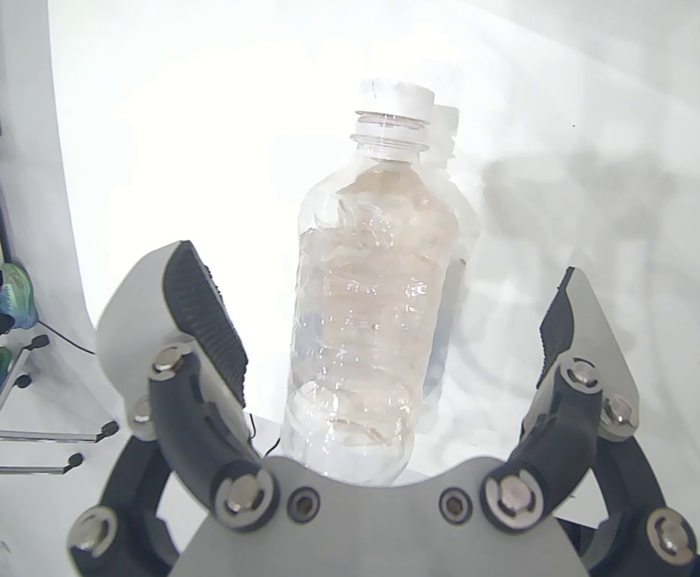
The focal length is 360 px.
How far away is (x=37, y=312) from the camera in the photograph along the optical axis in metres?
1.52

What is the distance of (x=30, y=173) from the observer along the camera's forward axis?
4.077ft

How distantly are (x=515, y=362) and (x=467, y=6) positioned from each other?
0.552ft

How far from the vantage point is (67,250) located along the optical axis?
128.5 centimetres

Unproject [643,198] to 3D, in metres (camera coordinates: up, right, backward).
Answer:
(0.037, 0.123, -0.133)

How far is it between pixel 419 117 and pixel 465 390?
14.5 cm

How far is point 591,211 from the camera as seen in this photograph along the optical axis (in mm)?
143

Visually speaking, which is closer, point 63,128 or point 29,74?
point 63,128

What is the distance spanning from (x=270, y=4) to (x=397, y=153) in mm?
114

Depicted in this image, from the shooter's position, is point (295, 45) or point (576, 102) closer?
point (576, 102)

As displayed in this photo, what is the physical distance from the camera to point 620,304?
0.15 m

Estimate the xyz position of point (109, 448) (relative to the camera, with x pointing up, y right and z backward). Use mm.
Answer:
(-673, -1011, -1602)

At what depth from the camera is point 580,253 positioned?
0.15 meters

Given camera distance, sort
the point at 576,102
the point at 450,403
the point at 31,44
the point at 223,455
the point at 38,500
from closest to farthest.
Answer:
the point at 223,455, the point at 576,102, the point at 450,403, the point at 31,44, the point at 38,500

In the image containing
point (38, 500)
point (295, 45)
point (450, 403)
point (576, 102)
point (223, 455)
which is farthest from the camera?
point (38, 500)

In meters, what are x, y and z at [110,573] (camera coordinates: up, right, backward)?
(-0.049, -0.041, -0.064)

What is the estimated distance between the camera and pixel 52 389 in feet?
5.53

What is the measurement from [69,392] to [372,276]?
197.8cm

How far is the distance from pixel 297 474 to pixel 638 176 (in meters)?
0.16

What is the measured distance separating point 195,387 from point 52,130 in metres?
1.49

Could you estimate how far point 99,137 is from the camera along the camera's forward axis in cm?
24.4

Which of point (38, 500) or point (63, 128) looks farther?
point (38, 500)

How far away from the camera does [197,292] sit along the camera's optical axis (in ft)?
0.38
